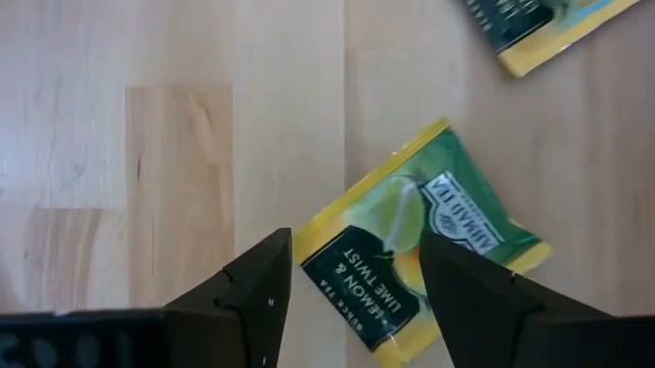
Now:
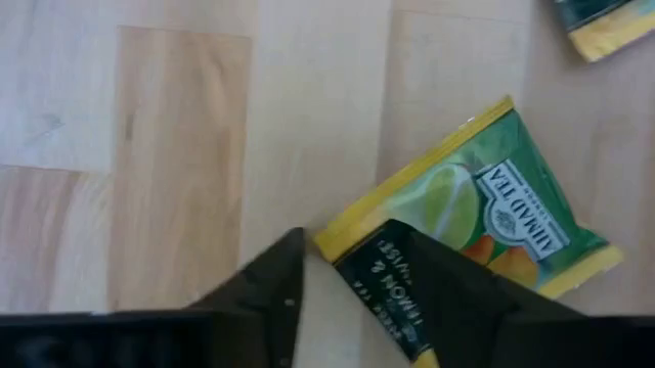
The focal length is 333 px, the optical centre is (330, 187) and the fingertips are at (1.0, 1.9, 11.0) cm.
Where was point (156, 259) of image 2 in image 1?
[167, 274]
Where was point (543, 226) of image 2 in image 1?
[480, 226]
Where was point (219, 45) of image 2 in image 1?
[205, 95]
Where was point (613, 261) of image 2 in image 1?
[544, 255]
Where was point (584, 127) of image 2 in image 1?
[523, 133]
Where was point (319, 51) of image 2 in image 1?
[288, 91]
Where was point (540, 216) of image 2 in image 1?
[477, 217]
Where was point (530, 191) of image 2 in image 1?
[467, 196]
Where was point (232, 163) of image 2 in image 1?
[224, 190]
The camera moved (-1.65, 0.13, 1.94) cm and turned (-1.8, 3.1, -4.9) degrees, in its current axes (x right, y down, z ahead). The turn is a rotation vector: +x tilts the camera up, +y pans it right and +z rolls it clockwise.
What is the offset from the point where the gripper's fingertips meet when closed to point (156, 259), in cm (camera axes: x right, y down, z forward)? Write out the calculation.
Match in image 1: (167, 274)
Lens distortion: small
Corrected for the turn = (167, 274) rotated by (1.8, -3.1, 4.9) degrees = (139, 250)
Shift in x = 139 - 156 = -17 px
Pixels from centre = 139 - 330 = -191 px
Depth = (focal length * move right - pixels from centre * move ahead) / shift = (333 * (-1.65) - (-191) * 1.94) / (-17) = (-549.45 - (-370.54)) / (-17) = -178.91 / (-17) = 10.5 cm
Right of the camera = (x - centre x) * depth / focal length = (156 - 330) * 10.5 / 333 = -5.5 cm
Down from the camera = (y - centre y) * depth / focal length = (259 - 187) * 10.5 / 333 = 2.3 cm
From the fingertips = (right, down, depth) - fingertips = (-5.5, 2.3, 10.5) - (1.0, 1.9, 11.0) = (-6.5, 0.4, -0.5) cm
Between the fingers? no
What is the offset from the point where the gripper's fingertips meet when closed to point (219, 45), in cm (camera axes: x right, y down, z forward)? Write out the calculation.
Match in image 1: (205, 95)
Lens distortion: small
Corrected for the turn = (205, 95) rotated by (1.8, -3.1, 4.9) degrees = (192, 70)
Shift in x = 192 - 219 = -27 px
Pixels from centre = 192 - 330 = -138 px
Depth = (focal length * move right - pixels from centre * move ahead) / shift = (333 * (-1.65) - (-138) * 1.94) / (-27) = (-549.45 - (-267.72)) / (-27) = -281.73 / (-27) = 10.4 cm
Right of the camera = (x - centre x) * depth / focal length = (219 - 330) * 10.4 / 333 = -3.5 cm
Down from the camera = (y - centre y) * depth / focal length = (45 - 187) * 10.4 / 333 = -4.4 cm
From the fingertips = (right, down, depth) - fingertips = (-3.5, -4.4, 10.4) - (1.0, 1.9, 11.0) = (-4.5, -6.3, -0.6) cm
Between the fingers? no
